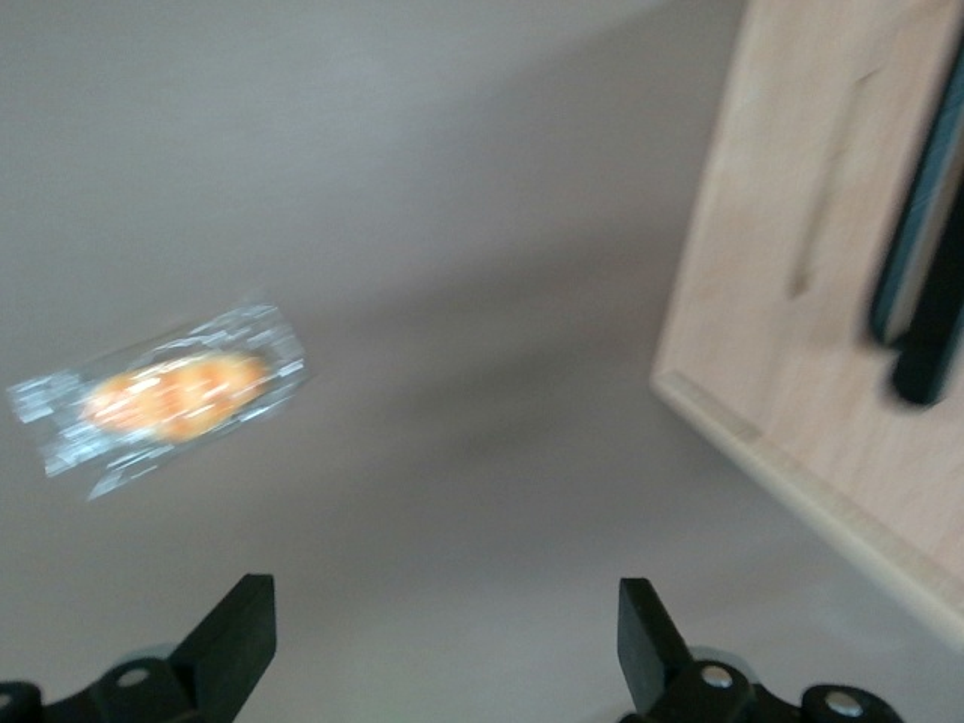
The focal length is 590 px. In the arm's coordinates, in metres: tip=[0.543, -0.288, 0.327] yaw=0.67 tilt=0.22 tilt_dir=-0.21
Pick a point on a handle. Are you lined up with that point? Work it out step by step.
Handle: pixel (922, 264)
Going straight down, the gripper lands at: (410, 303)
Gap right in the image ~ 0.198 m
Gap up in the image ~ 0.065 m
Image right, in the arm's axes = (cos(yaw), sin(yaw)) = (cos(0.67), sin(0.67)) = (0.784, 0.621)
Image up, in the arm's axes = (-sin(yaw), cos(yaw)) = (-0.621, 0.784)
Move = gap right * image right + gap up * image up = 0.198 * (0.784, 0.621) + 0.065 * (-0.621, 0.784) = (0.115, 0.174) m
Target = tip + move = (0.543, -0.288) + (0.115, 0.174) = (0.658, -0.114) m
Distance to move = sqrt(0.115**2 + 0.174**2) = 0.209 m
Lined up (within 0.02 m)? 0.209 >= 0.02, so no
